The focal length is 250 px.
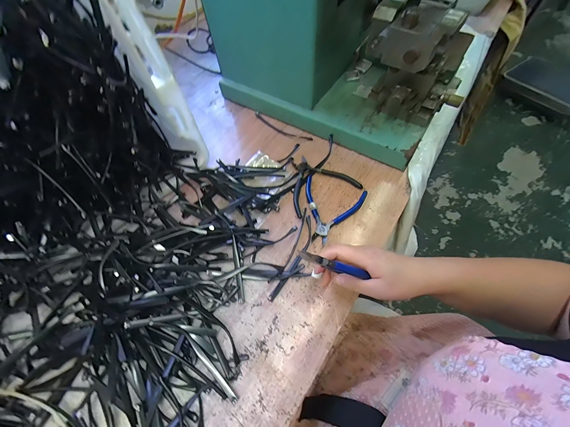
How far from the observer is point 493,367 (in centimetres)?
20.9

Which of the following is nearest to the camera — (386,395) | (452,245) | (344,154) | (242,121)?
(386,395)

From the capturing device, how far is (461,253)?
44.42 inches

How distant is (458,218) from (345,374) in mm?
1135

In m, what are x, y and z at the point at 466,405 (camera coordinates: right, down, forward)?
(0.143, 0.151, 0.197)

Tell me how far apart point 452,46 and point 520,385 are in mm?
617

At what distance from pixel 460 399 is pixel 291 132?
0.458 meters

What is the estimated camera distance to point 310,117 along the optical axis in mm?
472

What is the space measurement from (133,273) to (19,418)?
0.630ft

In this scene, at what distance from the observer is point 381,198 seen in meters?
0.420

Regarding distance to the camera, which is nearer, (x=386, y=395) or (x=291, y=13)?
(x=386, y=395)

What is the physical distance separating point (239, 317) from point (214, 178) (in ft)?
0.724

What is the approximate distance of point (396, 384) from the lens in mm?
312

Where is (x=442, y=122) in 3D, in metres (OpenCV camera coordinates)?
(0.310, -0.179, 0.494)

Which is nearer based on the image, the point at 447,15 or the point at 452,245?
the point at 447,15

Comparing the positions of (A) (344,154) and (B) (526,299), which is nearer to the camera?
(B) (526,299)

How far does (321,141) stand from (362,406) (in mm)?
417

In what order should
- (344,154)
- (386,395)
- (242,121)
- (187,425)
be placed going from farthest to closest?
(242,121), (344,154), (386,395), (187,425)

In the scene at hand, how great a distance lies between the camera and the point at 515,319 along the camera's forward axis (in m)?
0.305

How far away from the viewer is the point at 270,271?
1.190 feet

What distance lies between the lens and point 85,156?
12.65 inches

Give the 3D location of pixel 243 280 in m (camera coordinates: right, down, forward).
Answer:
(-0.060, 0.096, 0.361)

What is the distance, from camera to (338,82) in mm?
510
